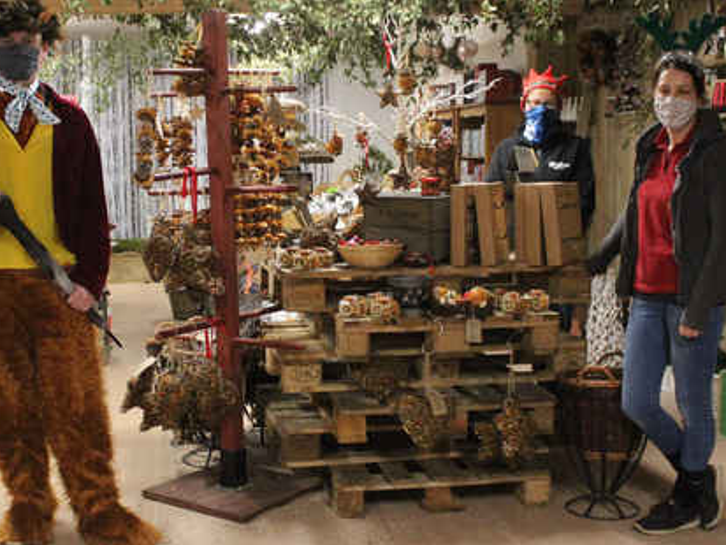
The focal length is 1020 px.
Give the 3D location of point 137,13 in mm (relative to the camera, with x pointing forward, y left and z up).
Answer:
(7223, 1626, 1876)

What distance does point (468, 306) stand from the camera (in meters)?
3.85

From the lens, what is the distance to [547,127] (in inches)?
206

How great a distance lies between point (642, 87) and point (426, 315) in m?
3.80

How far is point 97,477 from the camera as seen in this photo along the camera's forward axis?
3434 mm

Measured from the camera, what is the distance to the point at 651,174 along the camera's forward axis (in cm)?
364

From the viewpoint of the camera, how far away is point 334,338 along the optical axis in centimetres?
389

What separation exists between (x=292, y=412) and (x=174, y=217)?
90 centimetres

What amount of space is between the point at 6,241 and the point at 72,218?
226 millimetres

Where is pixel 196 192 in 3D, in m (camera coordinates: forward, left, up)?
(3.95, 0.66, 0.31)

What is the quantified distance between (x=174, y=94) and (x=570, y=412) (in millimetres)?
1924

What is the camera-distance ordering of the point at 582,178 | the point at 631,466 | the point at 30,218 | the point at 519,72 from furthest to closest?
1. the point at 519,72
2. the point at 582,178
3. the point at 631,466
4. the point at 30,218

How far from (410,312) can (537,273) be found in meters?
0.57

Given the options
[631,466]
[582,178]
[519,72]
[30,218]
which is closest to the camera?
[30,218]

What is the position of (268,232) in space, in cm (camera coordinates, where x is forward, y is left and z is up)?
(405, 38, 16)

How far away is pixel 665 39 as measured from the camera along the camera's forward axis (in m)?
4.86

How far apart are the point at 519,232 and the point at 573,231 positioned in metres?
0.23

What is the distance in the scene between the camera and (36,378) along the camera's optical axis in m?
3.36

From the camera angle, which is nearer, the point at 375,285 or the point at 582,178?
the point at 375,285

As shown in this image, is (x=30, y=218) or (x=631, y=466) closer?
(x=30, y=218)

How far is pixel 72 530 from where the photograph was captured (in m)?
3.58

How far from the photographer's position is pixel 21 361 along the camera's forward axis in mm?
3316
